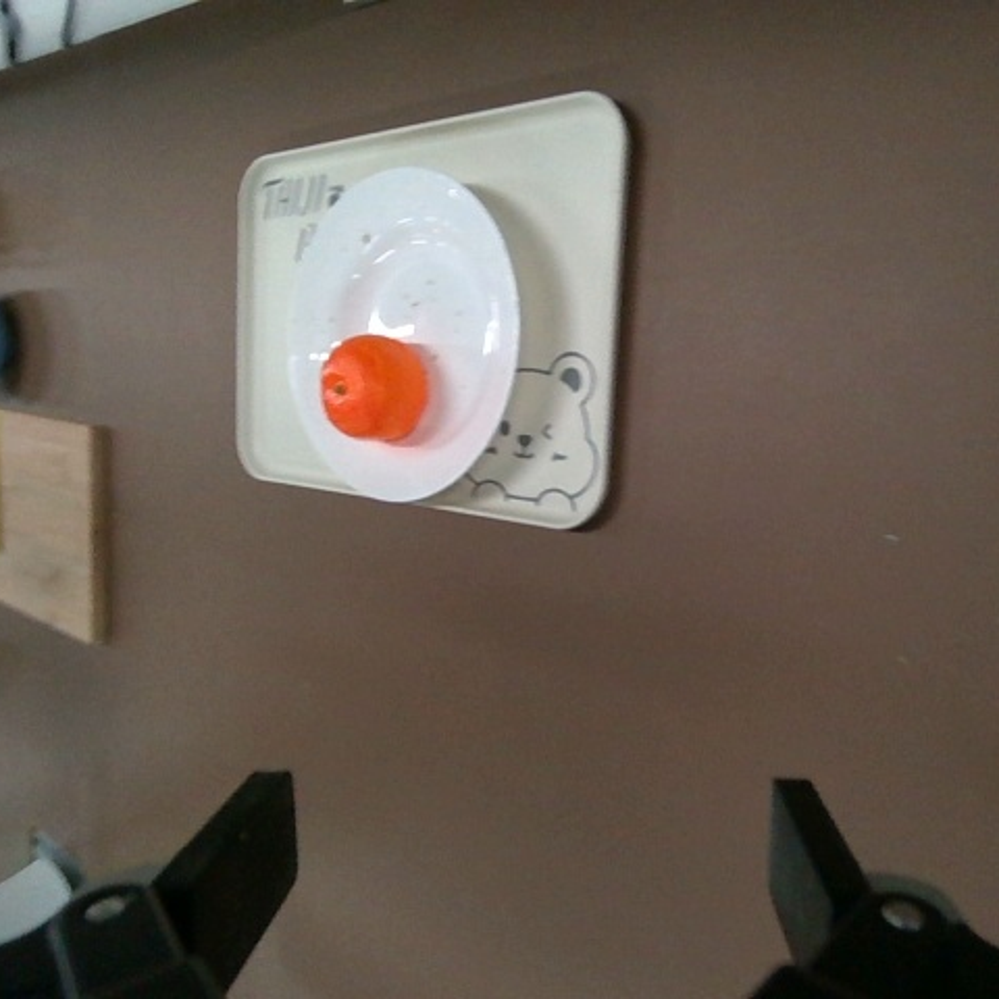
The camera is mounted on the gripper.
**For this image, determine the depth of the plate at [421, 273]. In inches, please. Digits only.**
22.4

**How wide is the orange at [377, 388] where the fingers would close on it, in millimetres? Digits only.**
74

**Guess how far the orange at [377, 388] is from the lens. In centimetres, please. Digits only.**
54.1

